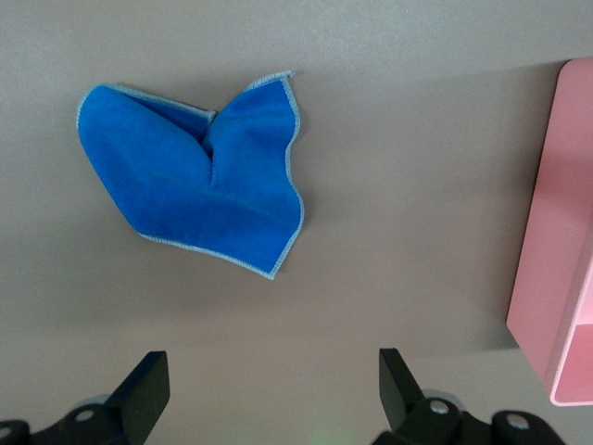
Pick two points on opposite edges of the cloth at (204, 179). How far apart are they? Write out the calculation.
Physical size ~ 17.9 cm
Edges: (105, 187), (290, 174)
Apparent size = sqrt((290 - 105)**2 + (187 - 174)**2) = 185 px
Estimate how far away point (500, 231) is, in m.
0.383
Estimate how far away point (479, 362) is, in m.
0.465
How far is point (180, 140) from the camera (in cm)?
29.3
